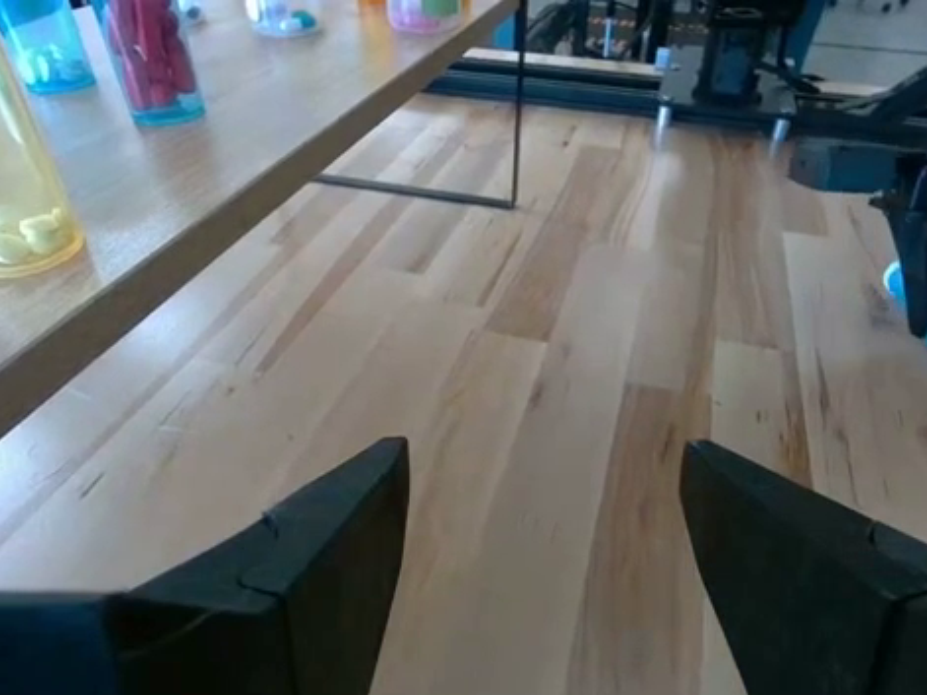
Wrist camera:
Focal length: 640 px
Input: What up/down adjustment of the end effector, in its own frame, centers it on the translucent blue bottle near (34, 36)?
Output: 3.4in up in the wrist view.
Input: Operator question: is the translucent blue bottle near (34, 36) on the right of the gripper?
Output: No.
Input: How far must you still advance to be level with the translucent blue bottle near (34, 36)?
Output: Approx. 5.4in.
